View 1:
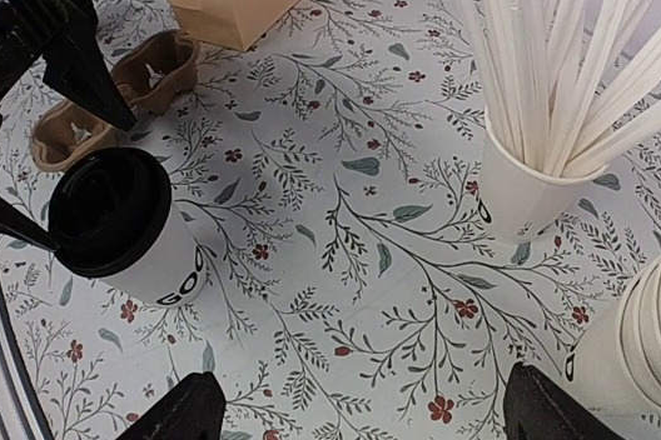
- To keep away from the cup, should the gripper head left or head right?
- right
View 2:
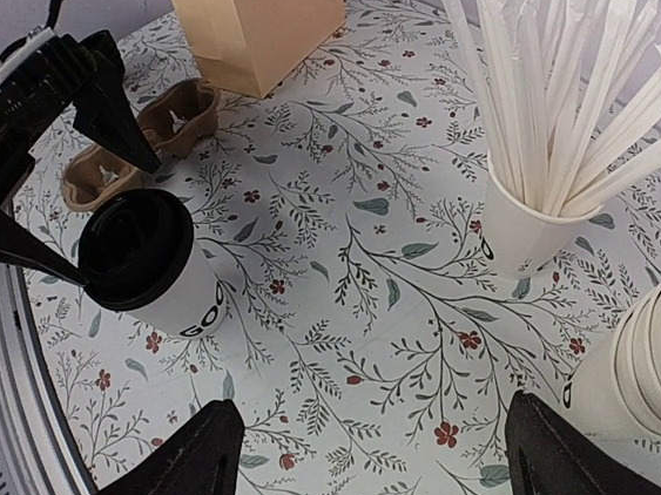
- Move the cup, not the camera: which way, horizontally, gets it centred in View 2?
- right
